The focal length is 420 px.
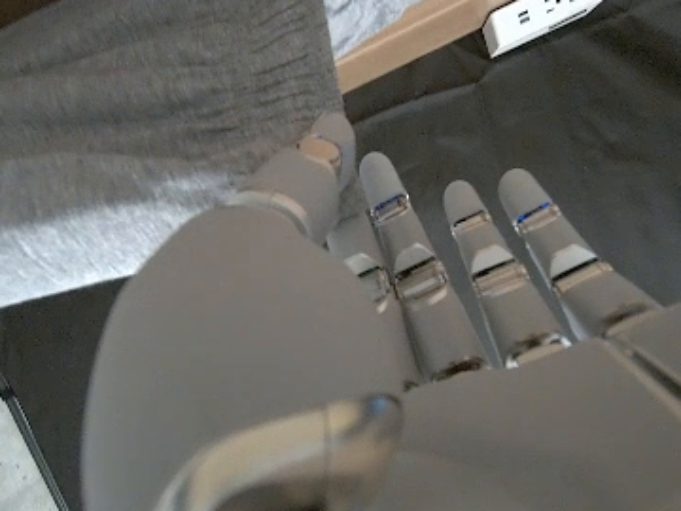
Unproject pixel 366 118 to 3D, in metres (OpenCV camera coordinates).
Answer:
(0.043, -0.210, 0.715)

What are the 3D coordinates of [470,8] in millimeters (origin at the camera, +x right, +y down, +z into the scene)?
(166, -289, 550)

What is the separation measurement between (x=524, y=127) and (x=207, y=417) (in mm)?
717

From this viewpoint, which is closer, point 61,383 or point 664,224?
point 664,224

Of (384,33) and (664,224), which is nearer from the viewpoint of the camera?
(384,33)

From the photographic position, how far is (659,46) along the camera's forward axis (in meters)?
0.611

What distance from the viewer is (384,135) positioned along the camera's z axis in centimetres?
71.2

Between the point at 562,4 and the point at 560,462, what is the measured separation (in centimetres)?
67.7

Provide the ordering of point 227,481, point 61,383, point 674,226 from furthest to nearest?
1. point 61,383
2. point 674,226
3. point 227,481

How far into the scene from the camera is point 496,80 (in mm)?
667

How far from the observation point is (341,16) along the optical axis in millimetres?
366

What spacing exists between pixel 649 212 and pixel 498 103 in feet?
0.905

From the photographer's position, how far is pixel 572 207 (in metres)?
0.664

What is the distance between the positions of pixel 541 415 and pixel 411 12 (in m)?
0.501

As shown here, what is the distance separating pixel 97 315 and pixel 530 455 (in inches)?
39.45

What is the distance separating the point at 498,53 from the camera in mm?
659

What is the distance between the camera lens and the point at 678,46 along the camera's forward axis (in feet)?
1.984

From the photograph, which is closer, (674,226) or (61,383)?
(674,226)

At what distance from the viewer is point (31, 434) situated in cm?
102.4

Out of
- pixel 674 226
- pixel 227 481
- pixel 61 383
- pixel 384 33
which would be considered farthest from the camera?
pixel 61 383

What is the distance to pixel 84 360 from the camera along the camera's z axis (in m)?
0.929

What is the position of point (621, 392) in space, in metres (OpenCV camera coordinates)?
(0.041, 0.019, 0.061)
